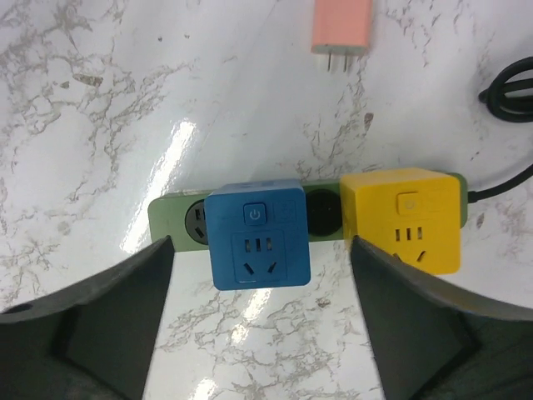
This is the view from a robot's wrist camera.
[request] The yellow adapter at pixel <405, 218> is the destination. Which way should the blue adapter at pixel <258, 234> be pushed: left or right?
[reply] Right.
[request] moving the gripper 12 millimeters forward: do the fingertips end up short of the blue adapter at pixel <258, 234>? Write 1 for yes and 0 for no.
[reply] 1
